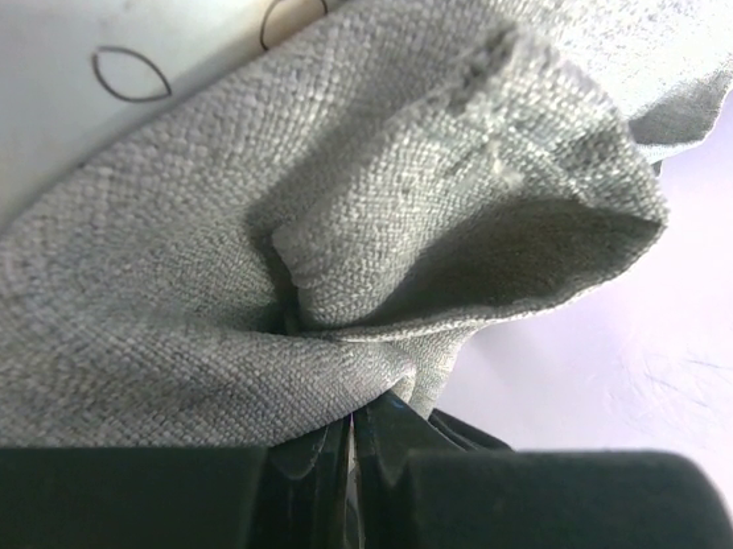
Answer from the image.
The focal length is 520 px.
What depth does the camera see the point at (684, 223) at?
53.7 centimeters
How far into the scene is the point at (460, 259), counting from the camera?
10.3 centimeters
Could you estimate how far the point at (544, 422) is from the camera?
68.2 centimeters
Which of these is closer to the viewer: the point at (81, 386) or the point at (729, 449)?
the point at (81, 386)
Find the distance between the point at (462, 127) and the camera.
6.9 centimeters
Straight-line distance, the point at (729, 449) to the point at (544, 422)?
20.1 centimeters
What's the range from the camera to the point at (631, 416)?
61.3 centimeters
